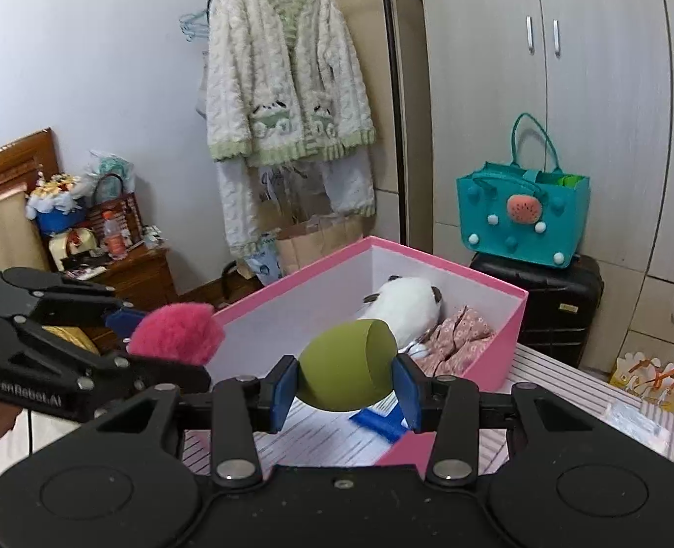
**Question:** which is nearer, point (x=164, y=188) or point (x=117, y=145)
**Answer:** point (x=117, y=145)

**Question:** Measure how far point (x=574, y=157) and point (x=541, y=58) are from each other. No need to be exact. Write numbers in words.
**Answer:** eleven inches

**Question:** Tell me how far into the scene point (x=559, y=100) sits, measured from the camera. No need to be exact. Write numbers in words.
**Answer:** twenty-nine inches

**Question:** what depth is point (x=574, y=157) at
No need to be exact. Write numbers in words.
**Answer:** thirty-one inches

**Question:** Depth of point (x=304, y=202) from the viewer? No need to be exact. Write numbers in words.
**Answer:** sixty-seven inches

